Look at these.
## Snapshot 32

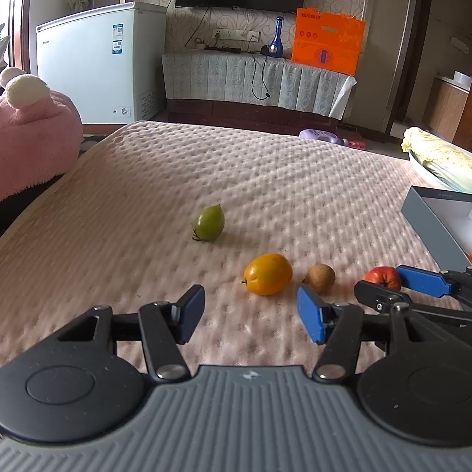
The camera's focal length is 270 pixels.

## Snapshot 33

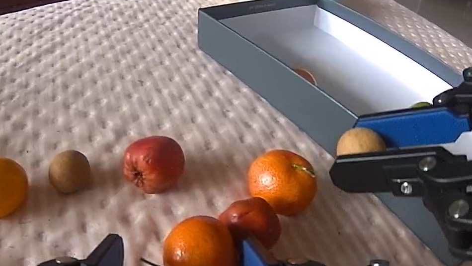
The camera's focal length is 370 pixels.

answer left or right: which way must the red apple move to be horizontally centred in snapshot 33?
right
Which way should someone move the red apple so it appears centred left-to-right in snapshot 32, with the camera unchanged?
left
